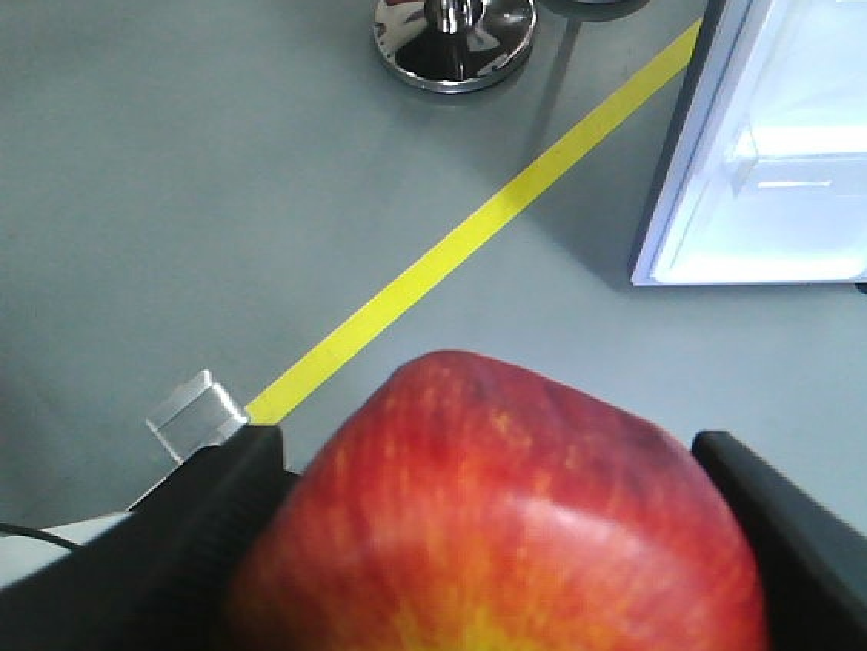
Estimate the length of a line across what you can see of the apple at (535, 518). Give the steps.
Physical size ~ 6.0 cm
Edges: (274, 518), (732, 518)
Apparent size = 732 - 274 = 458 px
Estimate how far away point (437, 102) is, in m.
1.43
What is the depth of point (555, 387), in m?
0.11
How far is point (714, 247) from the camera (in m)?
1.07
